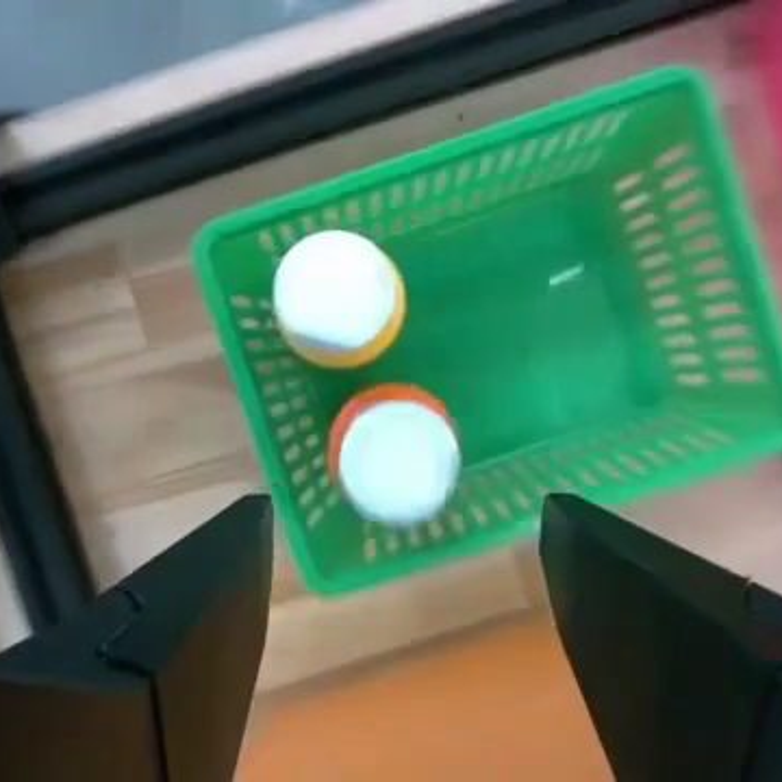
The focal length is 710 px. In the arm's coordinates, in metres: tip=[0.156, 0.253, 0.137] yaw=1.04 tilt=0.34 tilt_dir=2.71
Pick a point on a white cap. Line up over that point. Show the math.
White cap: pixel (400, 452)
Spot straight below the gripper: (401, 483)
Offset right in the image: about 0.000 m
Offset up in the image: about 0.007 m
Image right, in the arm's axes = (cos(yaw), sin(yaw)) = (cos(1.04), sin(1.04)) = (0.506, 0.862)
Image up, in the arm's axes = (-sin(yaw), cos(yaw)) = (-0.862, 0.506)
Move = offset right * image right + offset up * image up = 0.000 * (0.506, 0.862) + 0.007 * (-0.862, 0.506) = (-0.006, 0.004) m
Target = tip + move = (0.156, 0.253) + (-0.006, 0.004) = (0.150, 0.257) m
Distance to move = sqrt((-0.006)^2 + 0.004^2) = 0.007 m
Lined up already (within 0.02 m)? 0.007 < 0.02, so yes
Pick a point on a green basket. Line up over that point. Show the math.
Green basket: pixel (594, 344)
Spot straight below the gripper: (401, 483)
Offset right in the image: about 0.072 m
Offset up in the image: about 0.038 m
Image right, in the arm's axes = (cos(yaw), sin(yaw)) = (cos(1.04), sin(1.04)) = (0.506, 0.862)
Image up, in the arm's axes = (-sin(yaw), cos(yaw)) = (-0.862, 0.506)
Move = offset right * image right + offset up * image up = 0.072 * (0.506, 0.862) + 0.038 * (-0.862, 0.506) = (0.004, 0.081) m
Target = tip + move = (0.156, 0.253) + (0.004, 0.081) = (0.160, 0.334) m
Distance to move = sqrt(0.004^2 + 0.081^2) = 0.081 m
Lined up already (within 0.02 m)? 0.081 >= 0.02, so no
